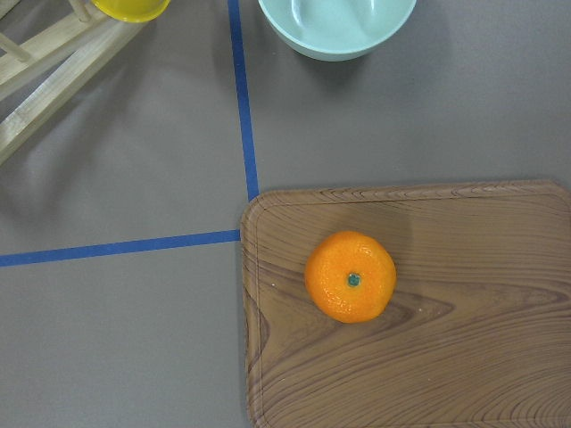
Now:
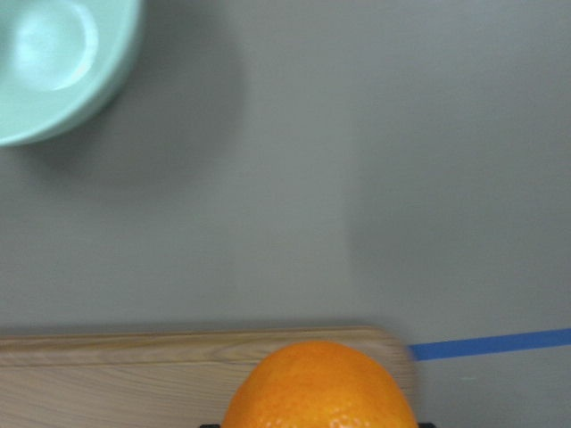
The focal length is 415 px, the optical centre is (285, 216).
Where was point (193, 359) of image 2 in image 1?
[441, 196]
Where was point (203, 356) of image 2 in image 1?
[447, 194]
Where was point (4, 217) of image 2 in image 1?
[312, 116]
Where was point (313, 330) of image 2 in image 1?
[511, 181]
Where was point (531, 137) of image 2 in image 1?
out of view
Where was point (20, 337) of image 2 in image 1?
[326, 189]
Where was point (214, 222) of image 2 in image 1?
[442, 117]
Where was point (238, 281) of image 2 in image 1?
[459, 153]
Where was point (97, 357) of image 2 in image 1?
[381, 196]
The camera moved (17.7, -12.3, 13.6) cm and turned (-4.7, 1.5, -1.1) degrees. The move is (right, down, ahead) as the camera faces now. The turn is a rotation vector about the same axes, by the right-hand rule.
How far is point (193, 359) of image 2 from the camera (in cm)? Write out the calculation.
Match in image 1: (441, 196)
Lens distortion: small
With the camera's turn undone = (441, 196) rotated by (4.7, -1.5, 1.1) degrees = (430, 165)
Disparity in x = 430 - 193 = 237 px
Pixels from centre = 430 - 285 = 145 px
Depth = (focal length · move right - pixels from centre · move ahead) / disparity = (415 · 17.7 - 145 · 13.6) / 237 = (7345.5 - 1972) / 237 = 5373.5 / 237 = 22.7 cm
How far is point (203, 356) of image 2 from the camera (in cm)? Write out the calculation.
Match in image 1: (447, 194)
Lens distortion: small
With the camera's turn undone = (447, 194) rotated by (4.7, -1.5, 1.1) degrees = (436, 163)
Disparity in x = 436 - 203 = 233 px
Pixels from centre = 436 - 285 = 151 px
Depth = (focal length · move right - pixels from centre · move ahead) / disparity = (415 · 17.7 - 151 · 13.6) / 233 = (7345.5 - 2053.6) / 233 = 5291.9 / 233 = 22.7 cm
